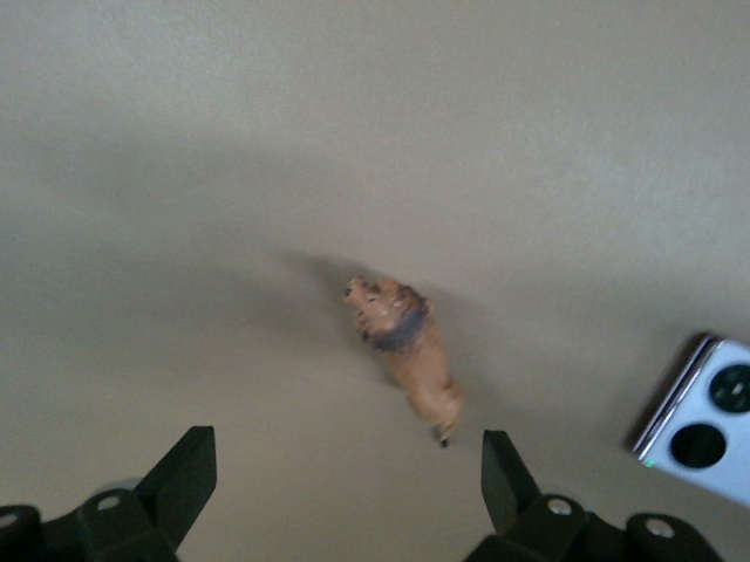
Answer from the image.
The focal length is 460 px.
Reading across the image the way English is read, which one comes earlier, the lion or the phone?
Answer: The lion
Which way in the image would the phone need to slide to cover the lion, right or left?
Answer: Left
